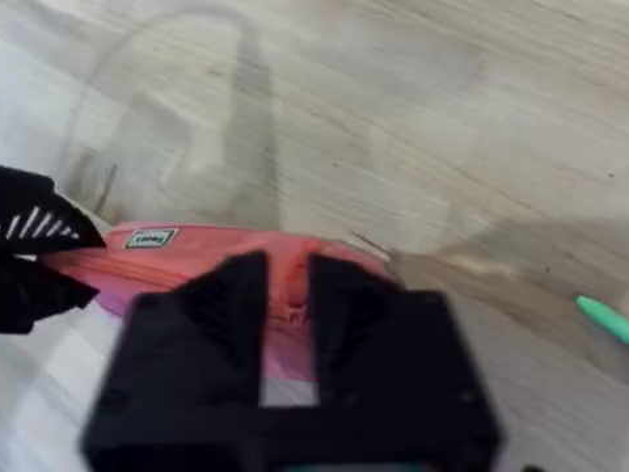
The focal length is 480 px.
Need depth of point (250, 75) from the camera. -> The depth is 13.6 in.
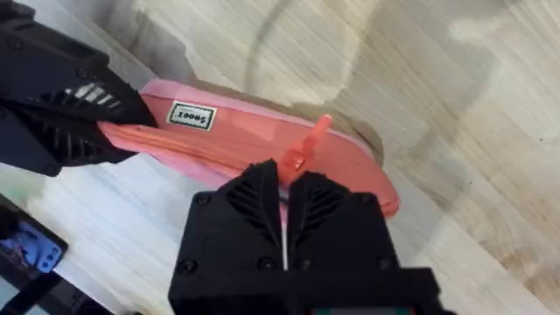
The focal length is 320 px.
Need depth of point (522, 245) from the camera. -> The depth is 11.7 in.
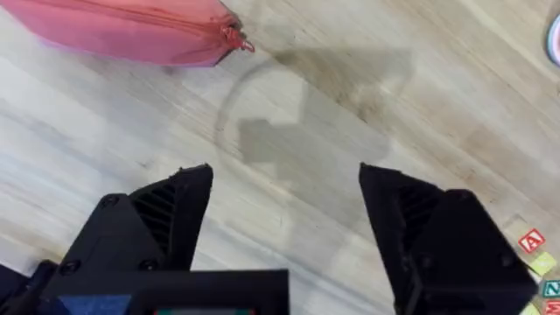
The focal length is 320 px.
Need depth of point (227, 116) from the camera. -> The depth is 16.4 in.
